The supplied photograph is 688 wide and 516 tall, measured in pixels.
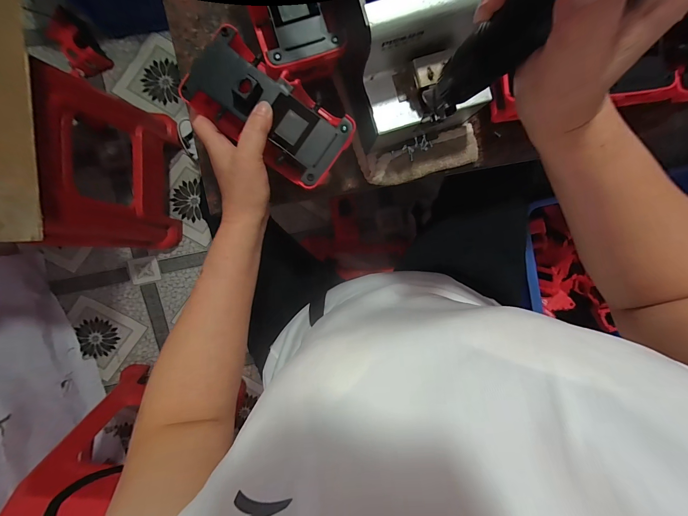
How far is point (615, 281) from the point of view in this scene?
0.247 m

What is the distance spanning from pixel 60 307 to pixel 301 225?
2.736 feet

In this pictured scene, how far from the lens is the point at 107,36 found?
886mm

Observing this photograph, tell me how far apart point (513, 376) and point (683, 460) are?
2.39 inches

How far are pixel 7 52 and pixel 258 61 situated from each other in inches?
18.33

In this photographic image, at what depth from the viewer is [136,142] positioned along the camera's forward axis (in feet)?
2.533

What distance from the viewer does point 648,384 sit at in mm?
141

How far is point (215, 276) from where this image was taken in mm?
287

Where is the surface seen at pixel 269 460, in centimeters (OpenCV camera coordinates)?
(-3.5, 9.5, 14.5)

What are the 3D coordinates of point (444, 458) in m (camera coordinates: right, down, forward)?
(0.044, 0.087, 0.134)

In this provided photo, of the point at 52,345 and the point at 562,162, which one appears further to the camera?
the point at 52,345

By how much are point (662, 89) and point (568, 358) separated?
35.3cm

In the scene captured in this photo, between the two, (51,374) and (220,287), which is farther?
(51,374)

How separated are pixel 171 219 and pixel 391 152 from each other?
32.84 inches

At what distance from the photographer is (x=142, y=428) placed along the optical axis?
0.860 feet

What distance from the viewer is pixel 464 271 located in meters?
0.468

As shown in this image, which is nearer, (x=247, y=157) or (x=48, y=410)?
(x=247, y=157)

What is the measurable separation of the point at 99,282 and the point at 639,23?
129.2cm

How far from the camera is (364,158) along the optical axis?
14.65 inches

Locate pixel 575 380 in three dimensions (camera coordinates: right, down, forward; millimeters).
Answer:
(108, 57, 143)

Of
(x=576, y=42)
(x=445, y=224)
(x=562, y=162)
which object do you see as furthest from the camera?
(x=445, y=224)

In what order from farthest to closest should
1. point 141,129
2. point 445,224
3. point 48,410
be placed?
point 48,410 → point 141,129 → point 445,224

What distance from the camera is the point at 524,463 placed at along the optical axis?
0.130 m
